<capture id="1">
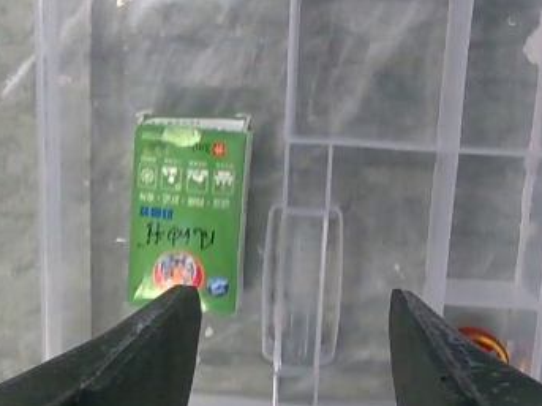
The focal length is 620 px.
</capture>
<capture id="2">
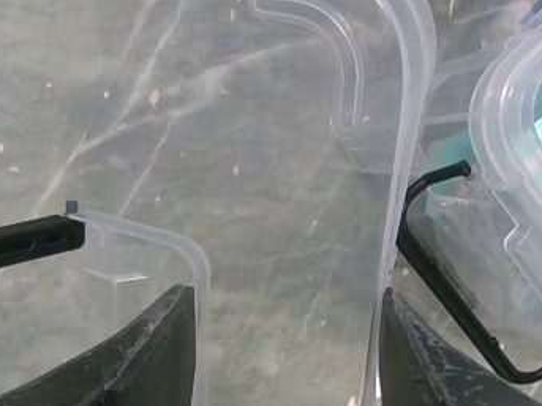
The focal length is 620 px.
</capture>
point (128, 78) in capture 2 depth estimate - 10.8 in
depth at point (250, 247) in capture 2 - 11.7 in
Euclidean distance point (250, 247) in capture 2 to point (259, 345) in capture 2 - 1.9 in
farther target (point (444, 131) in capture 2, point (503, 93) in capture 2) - Point (444, 131) in capture 2
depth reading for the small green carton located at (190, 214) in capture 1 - 7.2 in
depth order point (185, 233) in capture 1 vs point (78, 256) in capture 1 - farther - Point (78, 256) in capture 1
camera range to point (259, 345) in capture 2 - 11.8 in
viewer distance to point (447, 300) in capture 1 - 8.1 in
